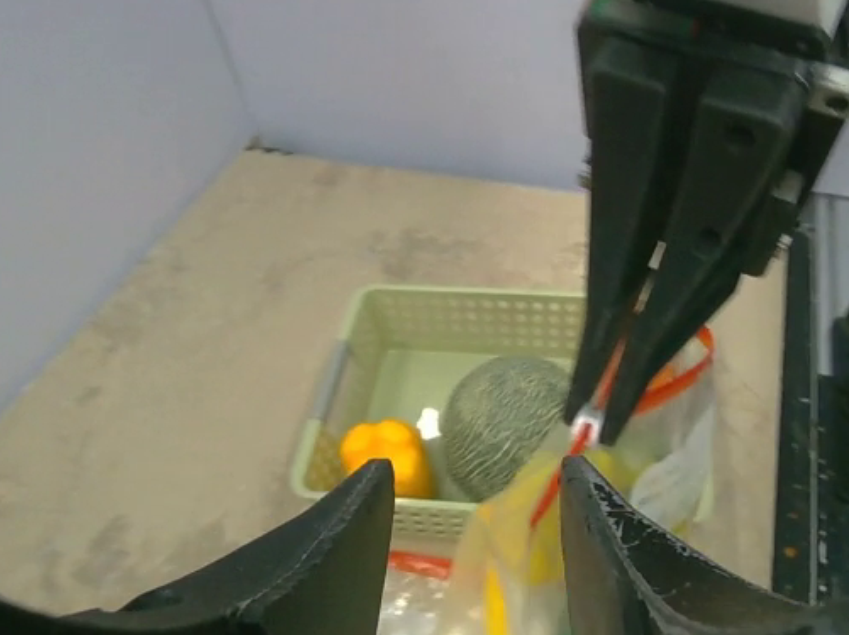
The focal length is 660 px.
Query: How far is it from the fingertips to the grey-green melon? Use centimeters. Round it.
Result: About 30 cm
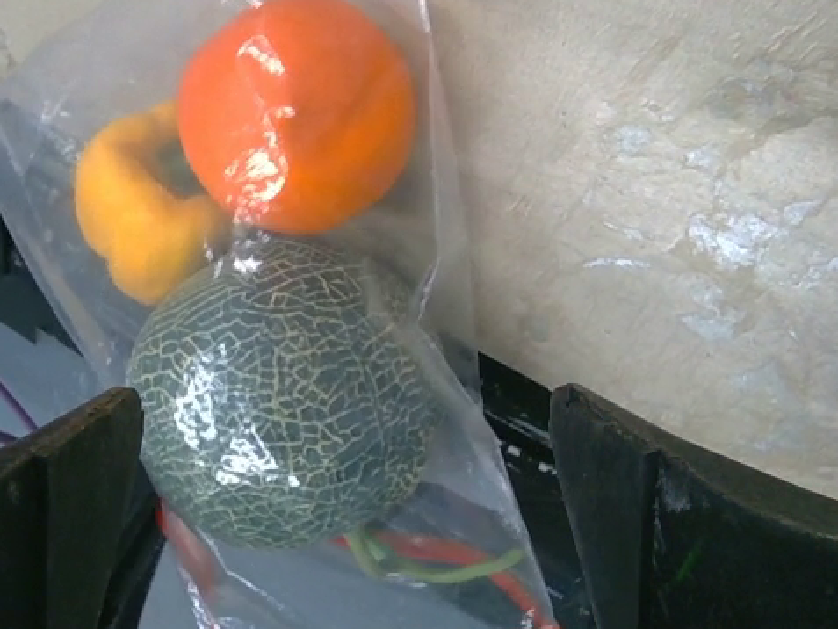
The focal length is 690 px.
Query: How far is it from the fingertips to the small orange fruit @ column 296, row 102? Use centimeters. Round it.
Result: About 9 cm
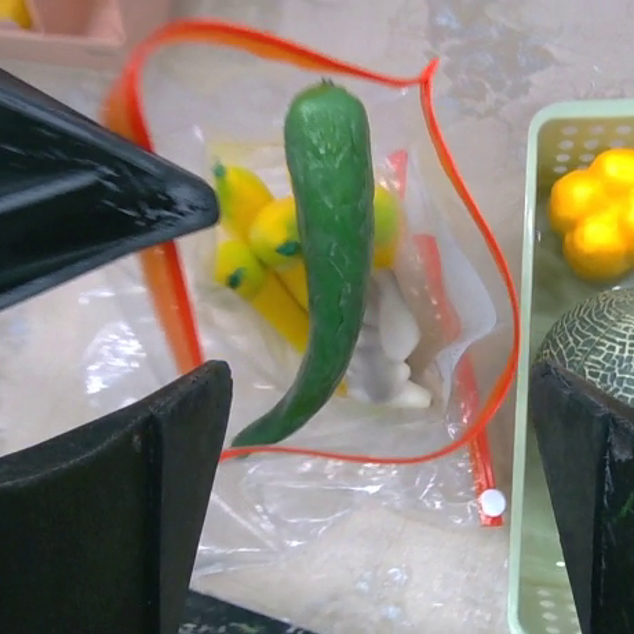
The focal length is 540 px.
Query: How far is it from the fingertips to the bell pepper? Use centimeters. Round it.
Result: About 20 cm
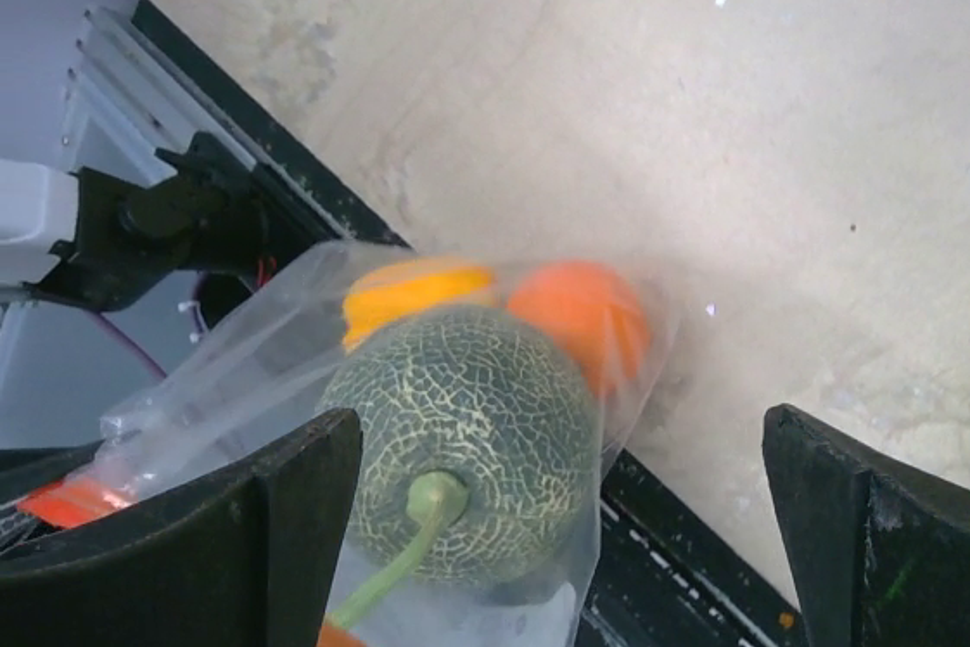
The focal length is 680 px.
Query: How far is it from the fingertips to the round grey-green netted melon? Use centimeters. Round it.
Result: About 10 cm
